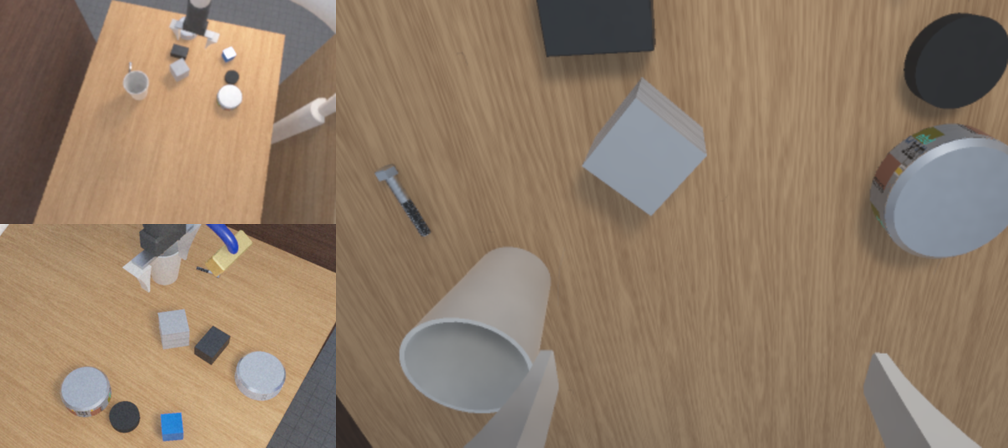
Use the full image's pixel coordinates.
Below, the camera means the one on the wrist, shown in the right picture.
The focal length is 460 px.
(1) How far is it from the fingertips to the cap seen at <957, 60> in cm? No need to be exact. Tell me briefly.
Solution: About 25 centimeters straight-line.
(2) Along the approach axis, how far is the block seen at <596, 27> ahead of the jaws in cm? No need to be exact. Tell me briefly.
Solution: 18 centimeters from the fingertips.
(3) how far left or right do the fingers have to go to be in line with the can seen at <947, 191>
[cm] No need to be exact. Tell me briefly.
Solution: Around 16 centimeters to the right.
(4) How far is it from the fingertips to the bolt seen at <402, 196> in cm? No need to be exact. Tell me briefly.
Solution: It measures 29 centimeters.
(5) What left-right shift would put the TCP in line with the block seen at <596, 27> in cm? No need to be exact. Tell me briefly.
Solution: Probably 5 centimeters to the left.
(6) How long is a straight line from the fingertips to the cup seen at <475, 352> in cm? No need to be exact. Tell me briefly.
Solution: Distance is 27 centimeters.
